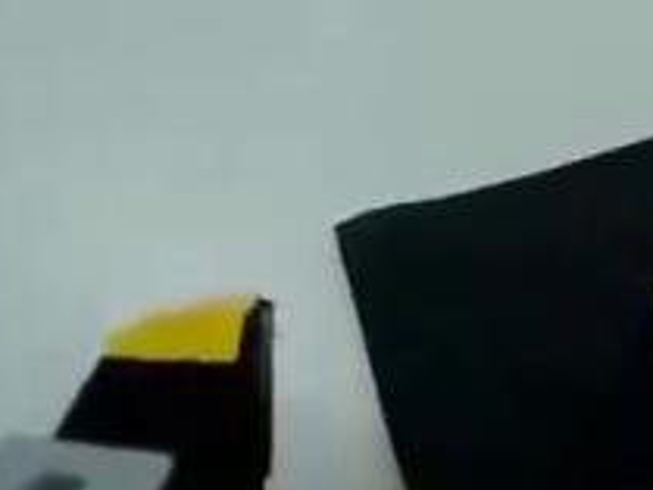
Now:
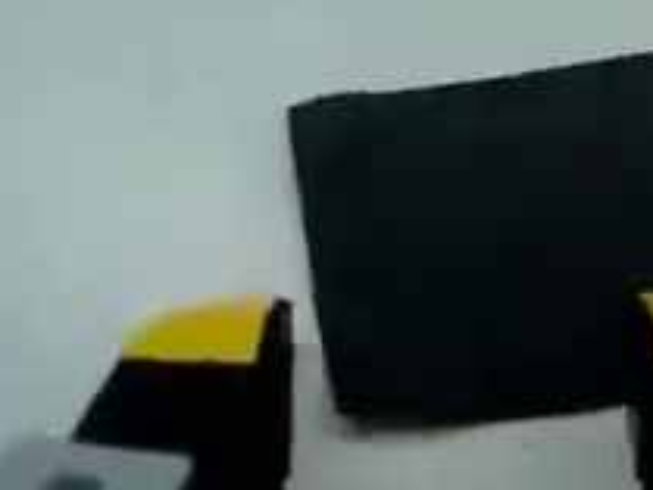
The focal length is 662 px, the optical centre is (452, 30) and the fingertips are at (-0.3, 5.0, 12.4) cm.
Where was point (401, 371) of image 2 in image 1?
[455, 451]
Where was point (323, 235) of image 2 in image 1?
[380, 342]
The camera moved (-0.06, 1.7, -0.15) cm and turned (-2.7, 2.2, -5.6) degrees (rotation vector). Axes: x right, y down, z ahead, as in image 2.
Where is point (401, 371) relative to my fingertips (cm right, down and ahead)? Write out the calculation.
In image 1: (455, 451)
Lens distortion: too large to triangulate
Depth by eye ≈ 12.4 cm
Right of the camera ≈ -1.0 cm
Down from the camera ≈ 7.1 cm
From the fingertips = (right, down, depth) - fingertips = (-1.0, 7.1, 12.4) - (-0.3, 5.0, 12.4) = (-0.7, 2.1, 0.0) cm
Between the fingers? no
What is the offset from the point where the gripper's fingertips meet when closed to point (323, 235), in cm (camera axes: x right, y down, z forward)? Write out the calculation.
In image 1: (380, 342)
Lens distortion: too large to triangulate
Depth by eye ≈ 14.8 cm
Right of the camera ≈ -3.0 cm
Down from the camera ≈ 4.8 cm
From the fingertips = (right, down, depth) - fingertips = (-3.0, 4.8, 14.8) - (-0.3, 5.0, 12.4) = (-2.7, -0.2, 2.4) cm
Between the fingers? no
